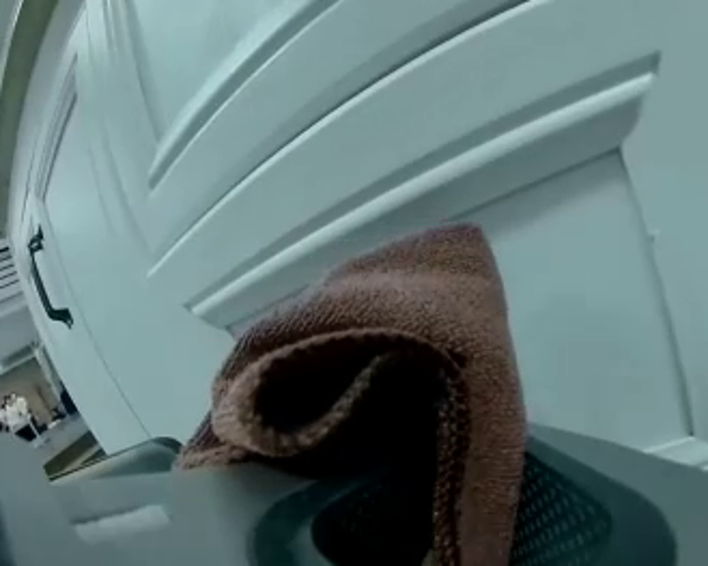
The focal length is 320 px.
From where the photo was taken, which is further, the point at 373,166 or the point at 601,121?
the point at 373,166

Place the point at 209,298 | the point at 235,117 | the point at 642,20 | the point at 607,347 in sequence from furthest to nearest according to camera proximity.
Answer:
the point at 209,298 → the point at 235,117 → the point at 607,347 → the point at 642,20

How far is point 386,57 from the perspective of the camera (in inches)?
3.66

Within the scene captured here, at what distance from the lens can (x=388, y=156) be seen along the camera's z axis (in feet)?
0.333

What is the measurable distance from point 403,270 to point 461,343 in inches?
1.02

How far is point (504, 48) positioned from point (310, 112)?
0.070m

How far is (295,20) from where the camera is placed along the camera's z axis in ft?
0.350

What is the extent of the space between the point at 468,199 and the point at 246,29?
0.124 metres

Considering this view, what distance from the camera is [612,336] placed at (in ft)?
0.282

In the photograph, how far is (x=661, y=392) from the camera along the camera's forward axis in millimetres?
81

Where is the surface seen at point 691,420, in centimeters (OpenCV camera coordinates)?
(12.3, 5.9, 7.5)

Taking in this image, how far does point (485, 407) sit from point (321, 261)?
0.272 ft

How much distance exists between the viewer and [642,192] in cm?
6.5

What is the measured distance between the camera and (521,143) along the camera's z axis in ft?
0.256

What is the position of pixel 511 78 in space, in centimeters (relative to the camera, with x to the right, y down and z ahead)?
(4.0, -5.9, 7.4)

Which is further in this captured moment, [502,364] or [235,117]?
[235,117]

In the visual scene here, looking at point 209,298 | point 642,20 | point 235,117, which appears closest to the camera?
point 642,20

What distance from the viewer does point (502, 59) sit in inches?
2.88

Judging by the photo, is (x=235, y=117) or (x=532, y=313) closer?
(x=532, y=313)

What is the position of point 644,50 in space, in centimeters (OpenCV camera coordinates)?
(7.2, -6.5, 5.0)

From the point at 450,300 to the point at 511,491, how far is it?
0.055 m

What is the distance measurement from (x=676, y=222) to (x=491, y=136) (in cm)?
6.3

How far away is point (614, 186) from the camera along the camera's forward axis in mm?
71
